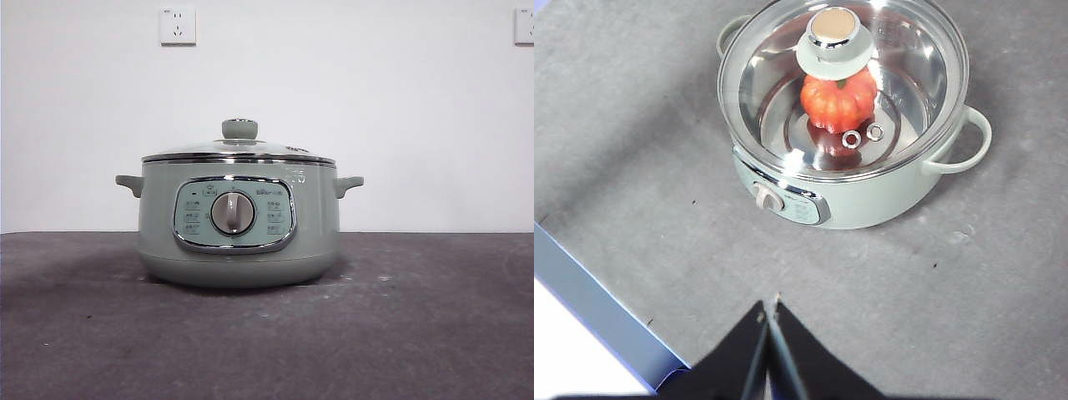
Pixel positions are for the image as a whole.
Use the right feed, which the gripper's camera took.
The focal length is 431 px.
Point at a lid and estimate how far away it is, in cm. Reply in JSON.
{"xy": [906, 68], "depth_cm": 47.1}
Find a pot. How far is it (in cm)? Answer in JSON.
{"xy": [852, 144], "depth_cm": 48.6}
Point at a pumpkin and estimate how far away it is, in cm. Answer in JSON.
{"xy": [838, 96], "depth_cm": 44.4}
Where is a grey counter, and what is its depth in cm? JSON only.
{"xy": [628, 173], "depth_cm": 59.1}
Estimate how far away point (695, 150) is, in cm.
58.6
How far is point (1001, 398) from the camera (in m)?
0.415
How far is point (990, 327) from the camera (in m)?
0.439
